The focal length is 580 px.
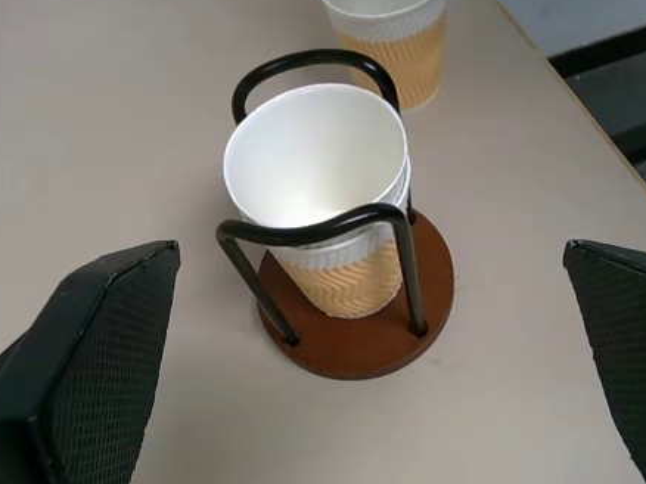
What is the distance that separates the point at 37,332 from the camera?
6.8cm

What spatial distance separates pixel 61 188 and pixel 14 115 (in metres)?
0.104

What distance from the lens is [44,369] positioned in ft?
0.205

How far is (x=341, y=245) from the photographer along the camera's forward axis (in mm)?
221

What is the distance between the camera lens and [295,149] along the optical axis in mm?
256

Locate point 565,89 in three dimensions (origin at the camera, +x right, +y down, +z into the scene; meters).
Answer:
(0.149, -0.094, 0.354)

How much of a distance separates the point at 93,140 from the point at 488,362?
306 mm

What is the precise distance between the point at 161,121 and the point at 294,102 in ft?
0.645

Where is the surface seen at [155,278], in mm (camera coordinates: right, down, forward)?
(-27, 6, 92)

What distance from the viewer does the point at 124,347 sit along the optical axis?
3.07 inches

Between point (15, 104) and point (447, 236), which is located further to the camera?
point (15, 104)

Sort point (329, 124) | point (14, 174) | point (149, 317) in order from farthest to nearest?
point (14, 174) → point (329, 124) → point (149, 317)

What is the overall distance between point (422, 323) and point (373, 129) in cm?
9.8

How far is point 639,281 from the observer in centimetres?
8.2

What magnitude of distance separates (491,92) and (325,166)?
157 mm

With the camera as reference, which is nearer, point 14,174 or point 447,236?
point 447,236

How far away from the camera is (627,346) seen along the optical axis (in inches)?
3.39

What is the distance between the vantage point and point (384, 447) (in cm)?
27.1

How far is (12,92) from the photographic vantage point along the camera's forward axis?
0.463 meters

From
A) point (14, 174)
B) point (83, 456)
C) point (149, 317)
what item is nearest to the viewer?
point (83, 456)

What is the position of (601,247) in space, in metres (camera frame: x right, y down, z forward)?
(0.046, 0.001, 0.097)

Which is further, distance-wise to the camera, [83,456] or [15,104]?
[15,104]
